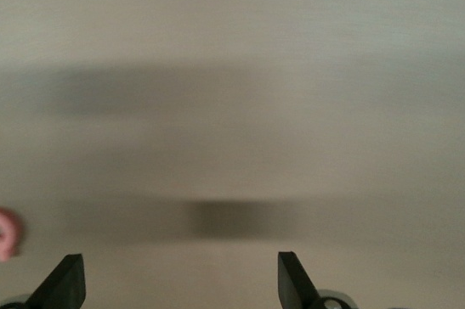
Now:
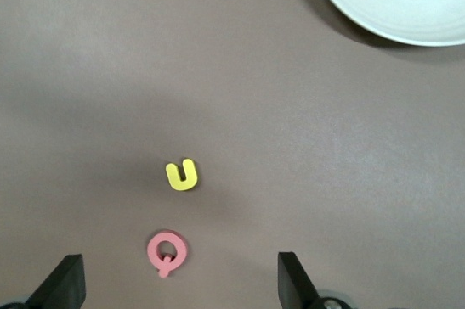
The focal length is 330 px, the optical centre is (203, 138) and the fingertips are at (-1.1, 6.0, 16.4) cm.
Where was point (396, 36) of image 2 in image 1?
out of view
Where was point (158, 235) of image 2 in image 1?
out of view
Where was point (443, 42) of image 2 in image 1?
out of view
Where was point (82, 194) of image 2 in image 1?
out of view
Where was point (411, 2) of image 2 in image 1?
out of view
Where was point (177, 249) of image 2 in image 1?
[3, 225]
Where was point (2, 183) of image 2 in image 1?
out of view
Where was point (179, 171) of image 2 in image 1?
out of view
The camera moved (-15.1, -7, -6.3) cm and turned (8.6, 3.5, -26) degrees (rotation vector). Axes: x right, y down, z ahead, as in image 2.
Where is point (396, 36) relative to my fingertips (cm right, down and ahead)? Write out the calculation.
Match in image 1: out of view, so can't triangulate
Estimated depth ≈ 24.0 cm
Right of the camera ≈ 14.2 cm
Down from the camera ≈ -7.5 cm
Offset = (right, down, depth) - fingertips = (14.2, -7.5, 24.0) - (-1.1, 6.0, 16.4) = (15.3, -13.5, 7.6) cm
Between the fingers? no
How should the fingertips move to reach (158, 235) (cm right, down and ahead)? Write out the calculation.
Match in image 1: out of view, so can't triangulate
Estimated depth ≈ 27.3 cm
Right of the camera = (x - centre x) * depth / focal length = (158 - 203) * 27.3 / 330 = -3.7 cm
Down from the camera = (y - centre y) * depth / focal length = (235 - 138) * 27.3 / 330 = 8.0 cm
Offset = (right, down, depth) - fingertips = (-3.7, 8.0, 27.3) - (-1.1, 6.0, 16.4) = (-2.6, 2.0, 10.9) cm
Between the fingers? no
